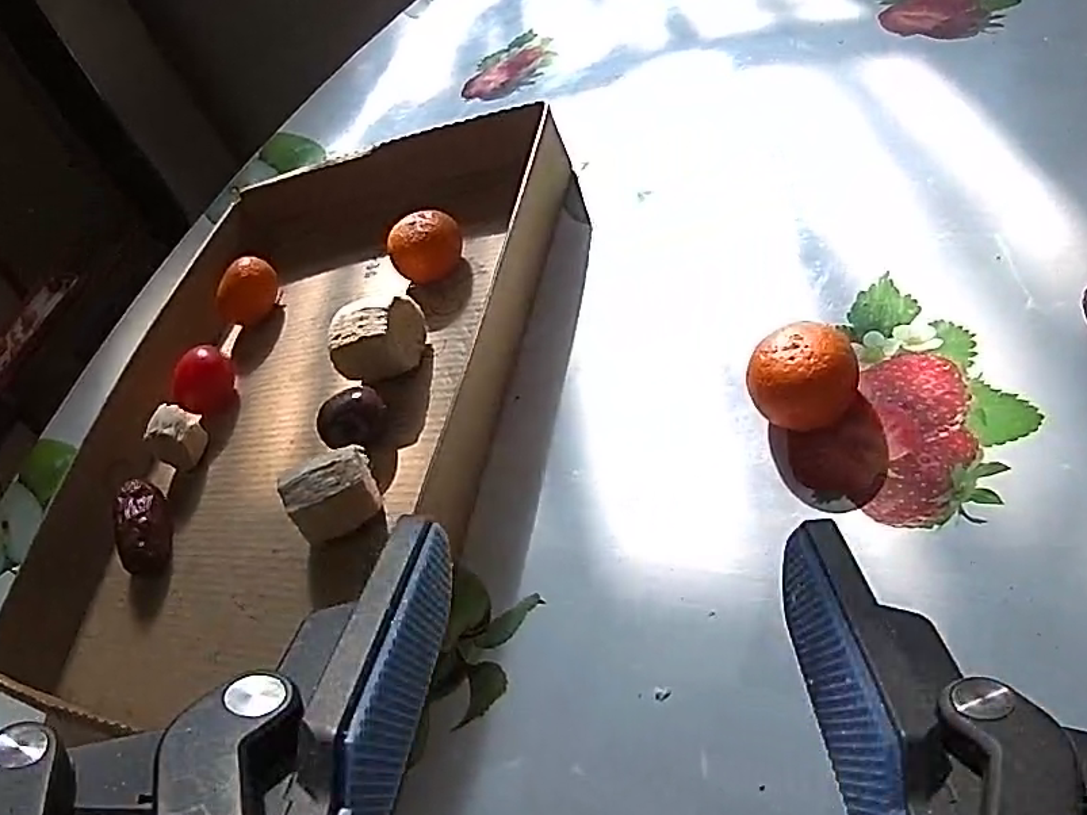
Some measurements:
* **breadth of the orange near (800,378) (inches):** 1.3
